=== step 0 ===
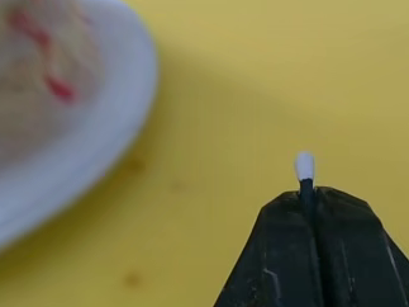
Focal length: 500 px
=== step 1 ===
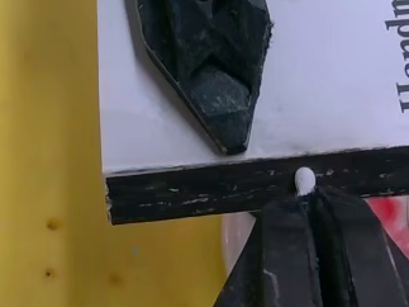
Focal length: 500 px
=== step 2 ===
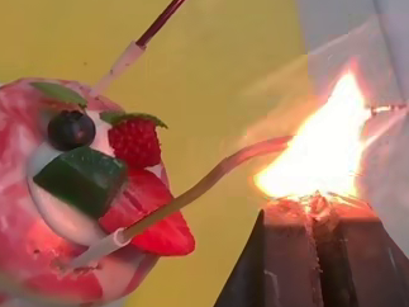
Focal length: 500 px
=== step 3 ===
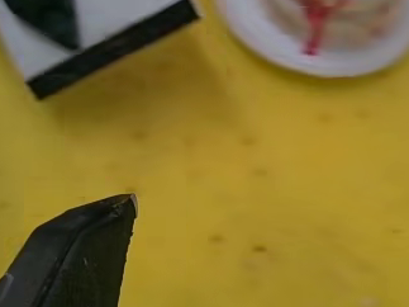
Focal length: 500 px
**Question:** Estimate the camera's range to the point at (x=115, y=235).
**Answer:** Around 9.6 cm.

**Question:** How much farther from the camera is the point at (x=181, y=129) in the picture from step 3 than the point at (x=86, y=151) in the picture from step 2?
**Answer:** 9.2 cm.

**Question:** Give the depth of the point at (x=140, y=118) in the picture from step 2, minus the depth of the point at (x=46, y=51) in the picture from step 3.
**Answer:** -4.2 cm.

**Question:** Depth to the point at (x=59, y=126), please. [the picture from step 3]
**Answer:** Around 25.2 cm.

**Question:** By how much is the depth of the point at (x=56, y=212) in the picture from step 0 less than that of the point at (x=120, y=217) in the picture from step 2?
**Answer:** 5.5 cm.

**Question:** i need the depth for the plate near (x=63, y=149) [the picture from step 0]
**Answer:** Around 12.0 cm.

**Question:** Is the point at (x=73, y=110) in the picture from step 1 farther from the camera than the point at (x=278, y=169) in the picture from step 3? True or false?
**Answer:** False.

